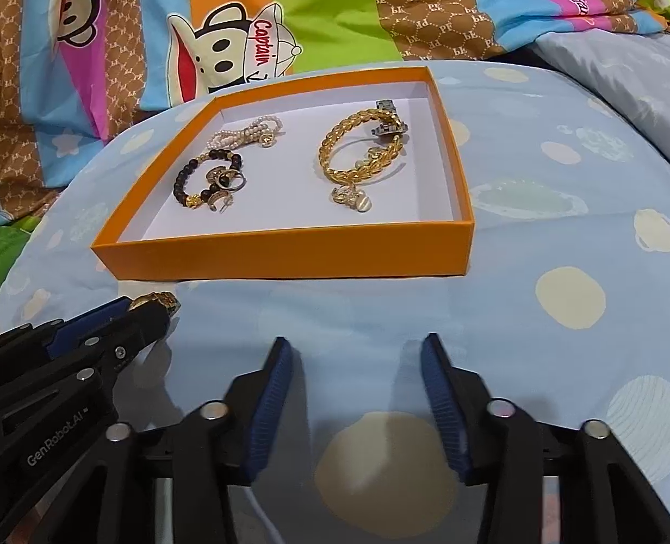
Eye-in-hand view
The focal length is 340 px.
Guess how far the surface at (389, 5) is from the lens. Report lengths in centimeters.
Approximately 37.3 centimeters
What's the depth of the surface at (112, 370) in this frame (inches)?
Approximately 4.1 inches
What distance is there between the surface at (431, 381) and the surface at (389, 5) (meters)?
Approximately 0.503 meters
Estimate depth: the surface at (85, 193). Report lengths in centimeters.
Approximately 30.7 centimeters
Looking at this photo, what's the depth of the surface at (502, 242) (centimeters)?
Approximately 15.1 centimeters
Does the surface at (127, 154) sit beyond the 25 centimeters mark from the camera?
Yes
